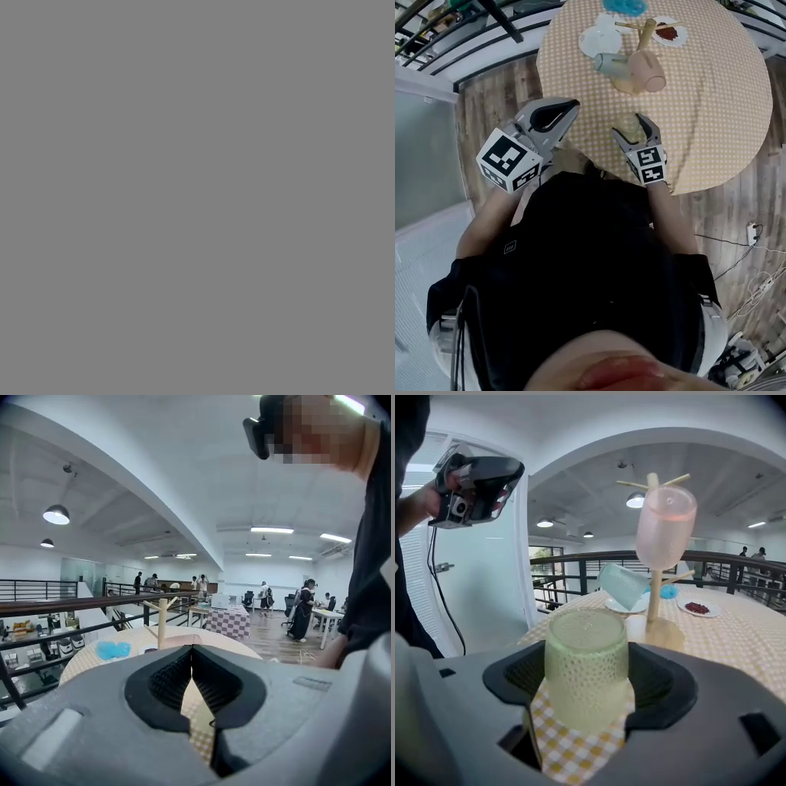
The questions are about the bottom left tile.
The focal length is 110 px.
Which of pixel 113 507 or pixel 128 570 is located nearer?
pixel 113 507

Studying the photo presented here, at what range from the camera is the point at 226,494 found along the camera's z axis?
97.93 inches

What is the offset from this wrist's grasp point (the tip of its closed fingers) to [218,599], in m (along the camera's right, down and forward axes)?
(0.404, 0.109, 1.965)

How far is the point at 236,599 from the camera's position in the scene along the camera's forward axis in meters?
6.498

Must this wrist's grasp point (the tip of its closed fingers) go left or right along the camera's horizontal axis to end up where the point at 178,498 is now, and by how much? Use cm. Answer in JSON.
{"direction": "left", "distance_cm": 26.7}

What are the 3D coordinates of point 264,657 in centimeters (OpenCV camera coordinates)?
(126.4, 123.8, 176.8)

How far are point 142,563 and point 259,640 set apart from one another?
282.08 inches

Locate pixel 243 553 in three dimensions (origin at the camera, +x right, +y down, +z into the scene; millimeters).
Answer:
(2732, -2112, 6168)

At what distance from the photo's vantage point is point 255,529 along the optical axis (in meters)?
2.886

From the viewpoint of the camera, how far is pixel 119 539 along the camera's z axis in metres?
5.454

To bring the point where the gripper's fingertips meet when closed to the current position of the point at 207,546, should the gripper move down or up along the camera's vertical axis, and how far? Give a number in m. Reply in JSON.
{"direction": "up", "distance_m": 1.317}

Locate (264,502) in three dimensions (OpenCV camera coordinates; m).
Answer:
(2.008, -2.511, 2.563)

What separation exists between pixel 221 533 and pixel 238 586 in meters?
3.291

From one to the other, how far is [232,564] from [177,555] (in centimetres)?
325.9

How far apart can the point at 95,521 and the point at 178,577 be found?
16.452 ft

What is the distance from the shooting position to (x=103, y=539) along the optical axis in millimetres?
4907

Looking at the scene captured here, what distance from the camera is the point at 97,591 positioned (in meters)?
5.204

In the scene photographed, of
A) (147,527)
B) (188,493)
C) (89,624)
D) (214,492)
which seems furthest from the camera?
(147,527)

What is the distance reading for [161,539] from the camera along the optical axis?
17.158 feet

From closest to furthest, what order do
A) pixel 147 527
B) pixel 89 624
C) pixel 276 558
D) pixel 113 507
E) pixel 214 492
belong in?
pixel 214 492
pixel 113 507
pixel 89 624
pixel 147 527
pixel 276 558

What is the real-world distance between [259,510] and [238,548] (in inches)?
127.18

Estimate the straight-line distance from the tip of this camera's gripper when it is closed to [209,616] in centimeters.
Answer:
180.1

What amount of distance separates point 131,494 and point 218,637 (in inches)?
162.42

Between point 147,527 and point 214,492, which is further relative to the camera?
point 147,527

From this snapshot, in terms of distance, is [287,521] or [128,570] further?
[128,570]

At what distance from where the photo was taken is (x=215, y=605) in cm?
206.2

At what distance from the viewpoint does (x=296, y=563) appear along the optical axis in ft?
18.028
